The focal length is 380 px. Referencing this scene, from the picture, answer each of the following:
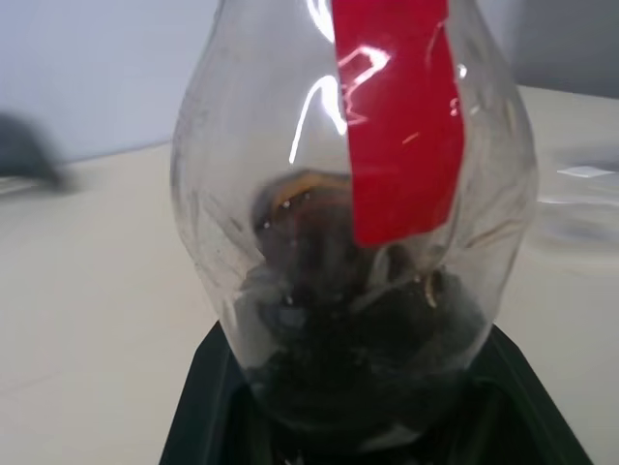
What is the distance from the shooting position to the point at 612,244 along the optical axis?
259 mm

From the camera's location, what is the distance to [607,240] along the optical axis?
0.262 metres

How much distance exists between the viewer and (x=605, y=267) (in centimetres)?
24.1

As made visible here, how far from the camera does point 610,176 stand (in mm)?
327

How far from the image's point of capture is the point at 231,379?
0.063 metres
